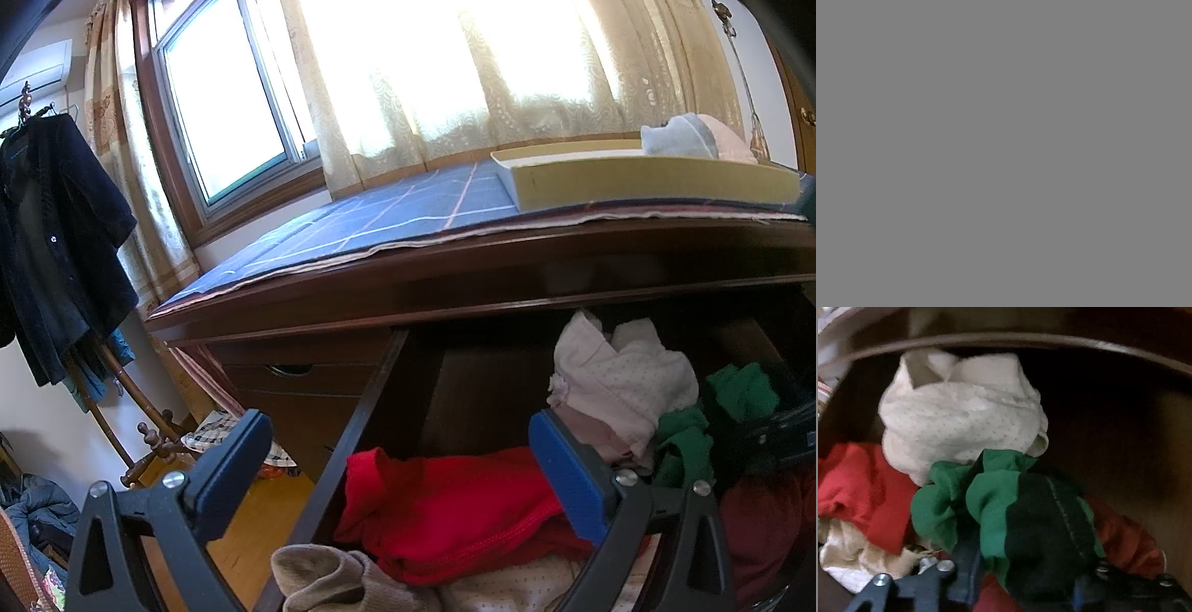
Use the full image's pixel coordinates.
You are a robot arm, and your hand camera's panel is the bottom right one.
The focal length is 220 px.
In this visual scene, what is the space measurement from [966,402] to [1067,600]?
113 mm

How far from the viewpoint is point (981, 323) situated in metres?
0.085

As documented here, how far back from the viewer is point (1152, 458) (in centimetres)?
14.4

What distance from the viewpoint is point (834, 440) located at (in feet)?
0.657

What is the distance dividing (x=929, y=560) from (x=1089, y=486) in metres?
0.132

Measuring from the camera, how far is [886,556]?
141mm

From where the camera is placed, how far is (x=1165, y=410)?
0.152 m

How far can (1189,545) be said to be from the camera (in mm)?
111

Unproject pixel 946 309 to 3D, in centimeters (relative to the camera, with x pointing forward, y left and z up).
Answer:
(7.9, 2.7, 6.7)

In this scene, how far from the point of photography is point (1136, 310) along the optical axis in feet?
0.159

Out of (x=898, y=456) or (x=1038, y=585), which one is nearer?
(x=1038, y=585)

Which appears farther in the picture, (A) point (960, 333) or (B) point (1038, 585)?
(A) point (960, 333)

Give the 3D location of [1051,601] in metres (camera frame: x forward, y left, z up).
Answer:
(0.071, -0.017, -0.055)

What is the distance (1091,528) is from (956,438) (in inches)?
3.36

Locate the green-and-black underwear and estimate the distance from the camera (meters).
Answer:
(1019, 507), 0.088 meters

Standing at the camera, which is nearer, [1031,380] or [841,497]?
[841,497]

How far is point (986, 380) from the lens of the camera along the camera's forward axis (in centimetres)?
13.9

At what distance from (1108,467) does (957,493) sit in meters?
0.111
